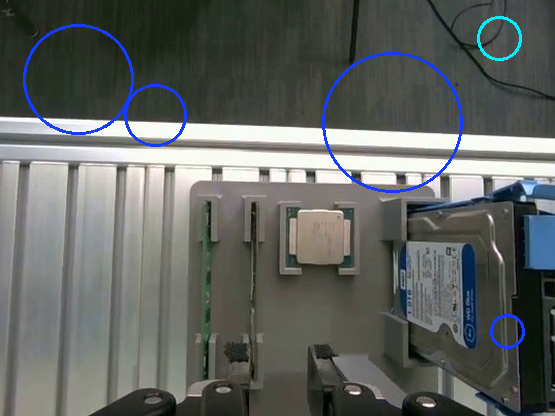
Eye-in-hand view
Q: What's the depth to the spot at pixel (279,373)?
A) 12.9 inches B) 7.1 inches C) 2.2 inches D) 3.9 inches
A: A)
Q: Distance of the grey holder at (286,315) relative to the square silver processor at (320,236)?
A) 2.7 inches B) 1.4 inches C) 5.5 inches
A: A)
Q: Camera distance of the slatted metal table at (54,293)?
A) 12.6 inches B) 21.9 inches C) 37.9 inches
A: A)
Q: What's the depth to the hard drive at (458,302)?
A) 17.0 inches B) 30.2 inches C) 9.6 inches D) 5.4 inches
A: C)
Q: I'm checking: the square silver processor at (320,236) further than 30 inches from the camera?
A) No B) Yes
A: A)
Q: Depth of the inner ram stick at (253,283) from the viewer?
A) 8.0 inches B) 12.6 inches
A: B)
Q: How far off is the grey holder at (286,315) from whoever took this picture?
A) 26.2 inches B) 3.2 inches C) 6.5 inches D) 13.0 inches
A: D)
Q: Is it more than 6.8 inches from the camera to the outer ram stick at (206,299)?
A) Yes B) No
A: A)
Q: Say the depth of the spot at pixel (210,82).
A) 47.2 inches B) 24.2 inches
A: A)
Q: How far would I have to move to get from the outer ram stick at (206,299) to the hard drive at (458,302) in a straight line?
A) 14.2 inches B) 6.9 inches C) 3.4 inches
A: B)
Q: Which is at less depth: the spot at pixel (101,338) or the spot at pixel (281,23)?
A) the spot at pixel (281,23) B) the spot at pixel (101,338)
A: B)
